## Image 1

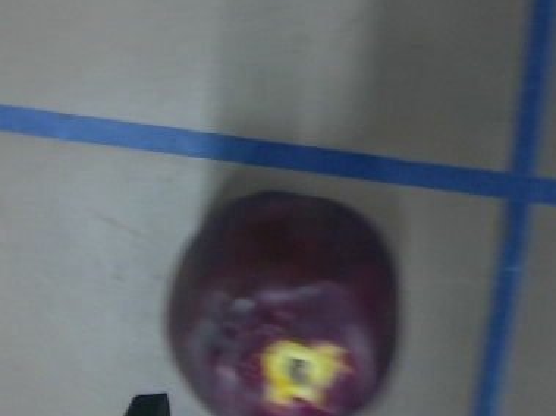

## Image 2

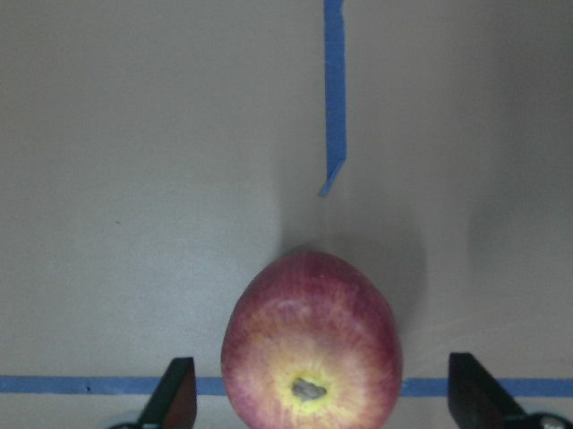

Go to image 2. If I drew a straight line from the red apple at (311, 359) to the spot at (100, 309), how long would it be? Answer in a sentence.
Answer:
A string stretched from the red apple at (311, 359) to the spot at (100, 309) would measure 0.13 m.
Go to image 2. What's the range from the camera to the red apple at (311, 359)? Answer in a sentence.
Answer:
Along the camera's viewing axis, the red apple at (311, 359) is 0.15 m out.
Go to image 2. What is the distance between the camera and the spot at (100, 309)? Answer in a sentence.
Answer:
Seen from the camera, the spot at (100, 309) lies at a depth of 0.22 m.
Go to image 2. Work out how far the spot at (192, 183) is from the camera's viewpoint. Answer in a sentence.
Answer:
The camera sees the spot at (192, 183) at a depth of 0.21 m.
